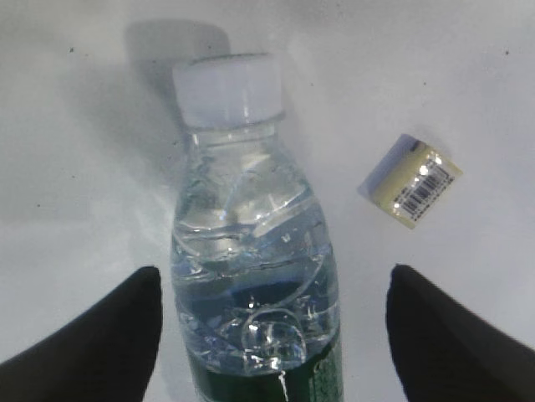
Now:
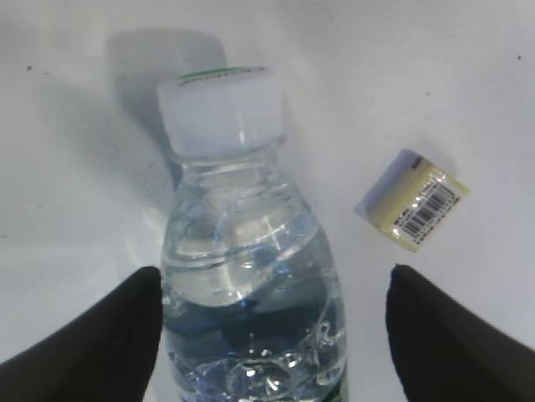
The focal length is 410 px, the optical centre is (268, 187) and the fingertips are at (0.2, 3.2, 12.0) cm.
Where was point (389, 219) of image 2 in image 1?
[389, 197]
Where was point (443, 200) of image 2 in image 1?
[438, 180]
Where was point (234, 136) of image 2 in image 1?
[239, 111]
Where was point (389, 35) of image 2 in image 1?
[389, 30]
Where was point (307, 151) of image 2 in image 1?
[310, 132]
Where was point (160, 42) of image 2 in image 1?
[173, 30]
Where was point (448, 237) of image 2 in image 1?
[443, 217]
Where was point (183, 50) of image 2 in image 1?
[192, 39]
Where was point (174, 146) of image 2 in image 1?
[185, 118]
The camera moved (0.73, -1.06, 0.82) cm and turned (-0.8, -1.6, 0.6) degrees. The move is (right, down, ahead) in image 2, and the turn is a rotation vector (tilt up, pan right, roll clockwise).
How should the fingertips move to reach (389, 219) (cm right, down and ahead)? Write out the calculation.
Match in image 1: (389, 197)
Lens distortion: small
With the camera's turn undone = (389, 197) rotated by (0.8, 1.6, -0.6) degrees = (402, 190)
Shift in y = 190 - 219 = -29 px
Pixels from centre = 190 - 187 = 3 px
Depth = (focal length * move down - pixels from centre * move ahead) / shift = (410 * (-1.06) - 3 * 0.82) / (-29) = (-434.6 - 2.46) / (-29) = -437.06 / (-29) = 15.1 cm
Right of the camera = (x - centre x) * depth / focal length = (389 - 268) * 15.1 / 410 = 4.5 cm
Down from the camera = (y - centre y) * depth / focal length = (219 - 187) * 15.1 / 410 = 1.2 cm
From the fingertips = (right, down, depth) - fingertips = (4.5, 1.2, 15.1) - (0.2, 3.2, 12.0) = (4.3, -2.0, 3.1) cm
Is that point where the fingertips would close? no
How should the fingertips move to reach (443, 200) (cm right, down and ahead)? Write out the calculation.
Match in image 1: (438, 180)
Lens distortion: small
With the camera's turn undone = (438, 180) rotated by (0.8, 1.6, -0.6) degrees = (452, 172)
Shift in y = 172 - 200 = -28 px
Pixels from centre = 172 - 187 = -15 px
Depth = (focal length * move down - pixels from centre * move ahead) / shift = (410 * (-1.06) - (-15) * 0.82) / (-28) = (-434.6 - (-12.3)) / (-28) = -422.3 / (-28) = 15.1 cm
Right of the camera = (x - centre x) * depth / focal length = (443 - 268) * 15.1 / 410 = 6.4 cm
Down from the camera = (y - centre y) * depth / focal length = (200 - 187) * 15.1 / 410 = 0.5 cm
From the fingertips = (right, down, depth) - fingertips = (6.4, 0.5, 15.1) - (0.2, 3.2, 12.0) = (6.2, -2.7, 3.1) cm
Is that point where the fingertips would close? no
